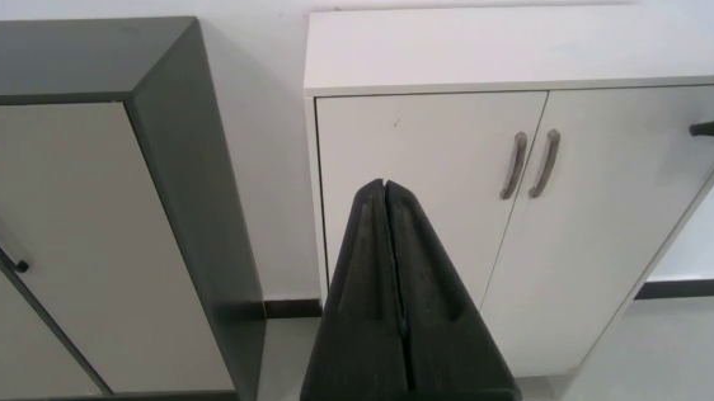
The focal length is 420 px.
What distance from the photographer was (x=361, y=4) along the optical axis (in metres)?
0.564

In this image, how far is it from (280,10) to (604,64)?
1.270 ft

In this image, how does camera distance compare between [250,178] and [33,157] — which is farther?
[250,178]

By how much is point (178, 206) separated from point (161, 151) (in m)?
0.068

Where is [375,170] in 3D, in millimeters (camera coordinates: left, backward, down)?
(-18, -434, -30)

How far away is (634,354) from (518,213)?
65.2 centimetres

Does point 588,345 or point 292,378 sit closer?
point 588,345

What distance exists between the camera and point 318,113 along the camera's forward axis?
38.8cm

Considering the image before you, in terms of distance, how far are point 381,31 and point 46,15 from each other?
1.420 feet

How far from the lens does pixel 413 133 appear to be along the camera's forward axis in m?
0.409

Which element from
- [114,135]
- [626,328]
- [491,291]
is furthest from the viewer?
[626,328]

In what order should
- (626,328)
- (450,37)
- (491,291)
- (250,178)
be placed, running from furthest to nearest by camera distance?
(626,328)
(250,178)
(491,291)
(450,37)

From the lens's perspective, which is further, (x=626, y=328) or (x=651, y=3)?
(x=626, y=328)

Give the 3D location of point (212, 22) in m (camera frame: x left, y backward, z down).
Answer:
(0.191, -0.563, -0.235)

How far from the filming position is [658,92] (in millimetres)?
403

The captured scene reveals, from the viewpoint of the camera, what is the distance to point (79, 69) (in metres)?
0.407

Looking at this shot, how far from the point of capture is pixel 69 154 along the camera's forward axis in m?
0.399

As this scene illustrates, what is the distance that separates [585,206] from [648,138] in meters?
0.093

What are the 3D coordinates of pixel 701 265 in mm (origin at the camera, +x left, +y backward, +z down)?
(-788, -977, 150)

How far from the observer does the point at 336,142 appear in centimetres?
40.9

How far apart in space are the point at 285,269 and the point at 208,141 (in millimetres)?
368

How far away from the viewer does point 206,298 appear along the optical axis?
557mm

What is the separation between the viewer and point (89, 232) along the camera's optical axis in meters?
0.463
